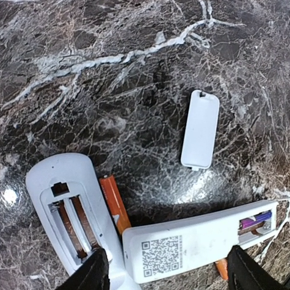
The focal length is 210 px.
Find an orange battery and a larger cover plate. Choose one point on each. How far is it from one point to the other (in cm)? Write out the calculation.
Orange battery: pixel (115, 201), depth ≈ 13.2 cm
Larger cover plate: pixel (200, 128), depth ≈ 16.1 cm
Difference in the image plane ≈ 7.8 cm
Depth difference = 16.1 - 13.2 = 2.9 cm
Straight-line distance = √(difference in the image plane² + depth difference²) = √(7.8² + 2.9²) = 8.3 cm
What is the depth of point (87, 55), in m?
0.13
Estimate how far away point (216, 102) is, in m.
0.17
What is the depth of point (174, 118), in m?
0.16
